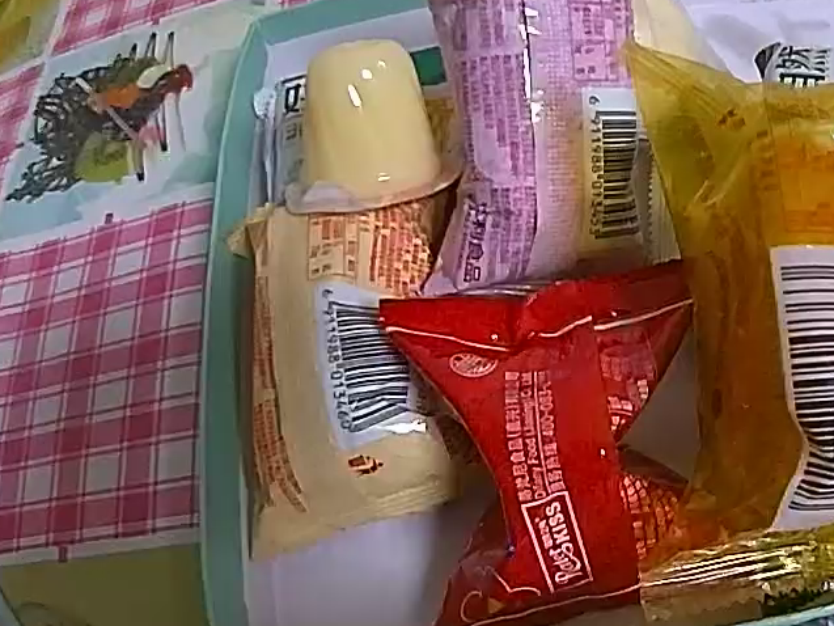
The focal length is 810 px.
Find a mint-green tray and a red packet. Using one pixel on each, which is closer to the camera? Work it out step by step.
Mint-green tray: pixel (225, 430), depth ≈ 19.0 cm
Red packet: pixel (559, 430), depth ≈ 14.8 cm
Depths: 14.8 < 19.0
Closer to the camera: red packet
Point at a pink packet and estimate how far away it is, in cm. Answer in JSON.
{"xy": [533, 102], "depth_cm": 16.7}
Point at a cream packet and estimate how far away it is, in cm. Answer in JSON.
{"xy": [324, 377], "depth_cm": 17.3}
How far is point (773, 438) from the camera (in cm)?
13.0
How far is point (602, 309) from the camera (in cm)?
16.8
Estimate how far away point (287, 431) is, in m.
0.176
